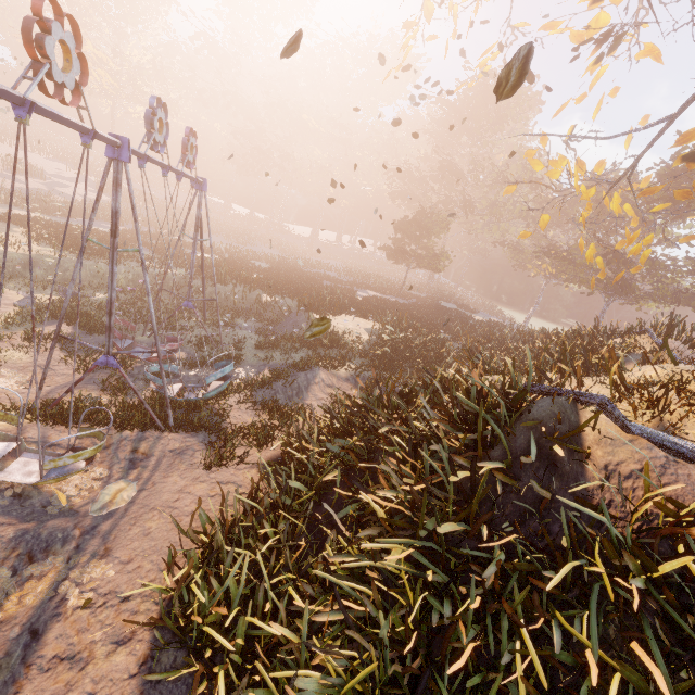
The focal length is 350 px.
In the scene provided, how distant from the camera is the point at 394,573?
4.69m

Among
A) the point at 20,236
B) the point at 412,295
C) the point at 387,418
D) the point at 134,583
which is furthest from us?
the point at 412,295

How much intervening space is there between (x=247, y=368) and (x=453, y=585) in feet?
36.0

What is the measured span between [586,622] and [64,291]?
2039 centimetres

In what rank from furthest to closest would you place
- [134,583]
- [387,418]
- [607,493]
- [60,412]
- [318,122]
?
[318,122], [60,412], [387,418], [134,583], [607,493]

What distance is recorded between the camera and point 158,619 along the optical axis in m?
4.54

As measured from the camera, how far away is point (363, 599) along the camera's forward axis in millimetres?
4371

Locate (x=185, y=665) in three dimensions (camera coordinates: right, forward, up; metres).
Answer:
(-2.06, 4.41, -4.03)

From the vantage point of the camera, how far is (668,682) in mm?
2582

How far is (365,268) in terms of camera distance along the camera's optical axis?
6309 centimetres

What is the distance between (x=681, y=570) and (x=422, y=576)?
8.38 ft

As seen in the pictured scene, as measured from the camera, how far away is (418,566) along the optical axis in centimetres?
462

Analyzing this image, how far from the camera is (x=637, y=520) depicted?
3.62m

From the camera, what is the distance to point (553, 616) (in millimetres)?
3273

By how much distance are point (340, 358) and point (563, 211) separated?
43.0 m

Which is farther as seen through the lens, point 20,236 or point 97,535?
point 20,236

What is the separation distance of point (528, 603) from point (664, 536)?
1.59m

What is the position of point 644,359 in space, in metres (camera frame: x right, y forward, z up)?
(8.45, 9.88, -0.36)

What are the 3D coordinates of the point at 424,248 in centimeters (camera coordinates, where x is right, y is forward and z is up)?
(795, 3606, 1031)

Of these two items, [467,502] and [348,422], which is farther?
[348,422]

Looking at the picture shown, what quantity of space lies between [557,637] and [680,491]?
7.02 feet

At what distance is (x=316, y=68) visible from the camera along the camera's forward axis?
5566 cm

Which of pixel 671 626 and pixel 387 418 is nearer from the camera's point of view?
pixel 671 626
